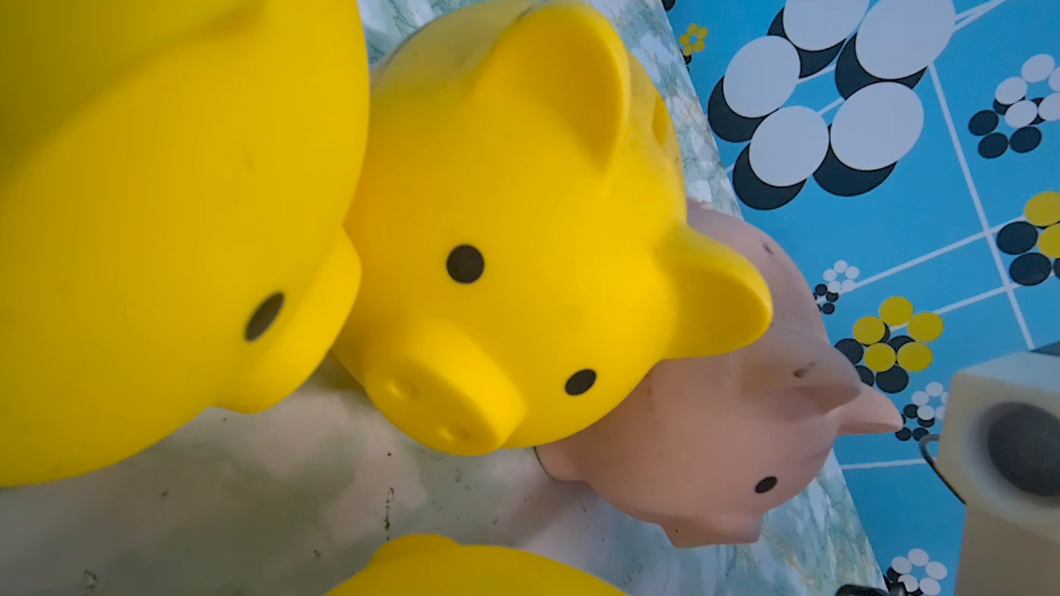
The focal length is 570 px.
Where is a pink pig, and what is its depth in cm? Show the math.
Location: (710, 445)
Edge pixels: (662, 527), (810, 291)
Size in pixels = sqrt((810 - 662)^2 + (527 - 291)^2) = 279 px
Actual size ≈ 8.8 cm
Depth = focal length * actual size / size in pixels = 570 * 8.8 / 279 = 18.0 cm
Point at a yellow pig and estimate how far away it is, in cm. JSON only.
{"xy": [1, 136], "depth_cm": 4.7}
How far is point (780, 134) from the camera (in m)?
0.631
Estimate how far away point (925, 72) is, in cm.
54.2
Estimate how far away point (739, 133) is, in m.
0.659
